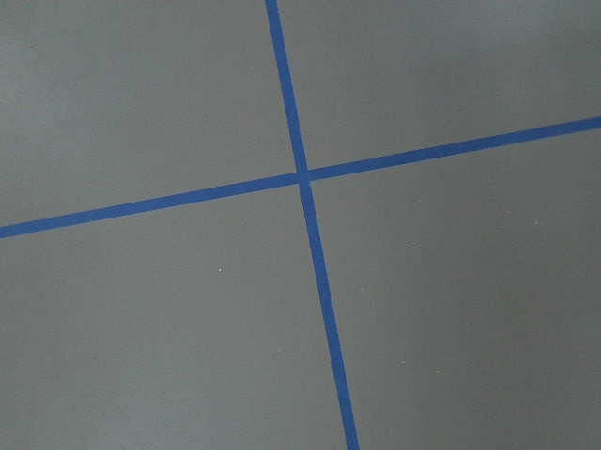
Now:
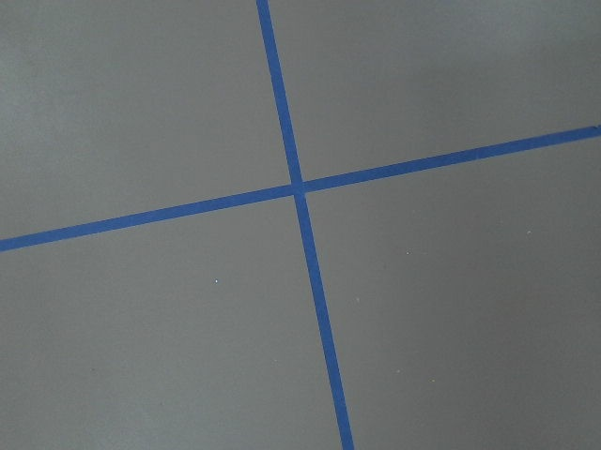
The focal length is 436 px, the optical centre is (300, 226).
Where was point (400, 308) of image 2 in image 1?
[405, 299]
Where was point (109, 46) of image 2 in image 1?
[113, 31]
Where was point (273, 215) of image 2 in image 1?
[278, 203]
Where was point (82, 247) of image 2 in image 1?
[84, 235]
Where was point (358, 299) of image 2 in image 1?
[362, 289]
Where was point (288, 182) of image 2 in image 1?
[293, 170]
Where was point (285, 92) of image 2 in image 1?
[290, 79]
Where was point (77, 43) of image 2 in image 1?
[80, 27]
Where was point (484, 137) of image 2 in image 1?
[491, 126]
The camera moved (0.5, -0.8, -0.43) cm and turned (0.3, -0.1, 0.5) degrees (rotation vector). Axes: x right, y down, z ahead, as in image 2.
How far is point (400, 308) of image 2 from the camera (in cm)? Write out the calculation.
Same point in image 1: (405, 299)
Lens distortion: small
With the camera's turn undone = (405, 299) rotated by (-0.3, 0.1, -0.5) degrees = (407, 300)
Disparity in y = 300 - 308 = -8 px, too small to triangulate
Estimated depth ≈ 39.0 cm
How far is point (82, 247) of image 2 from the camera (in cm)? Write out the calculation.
Same point in image 1: (84, 235)
Lens distortion: small
With the camera's turn undone = (84, 235) rotated by (-0.3, 0.1, -0.5) degrees = (85, 239)
Disparity in y = 239 - 247 = -8 px, too small to triangulate
Estimated depth ≈ 39.4 cm
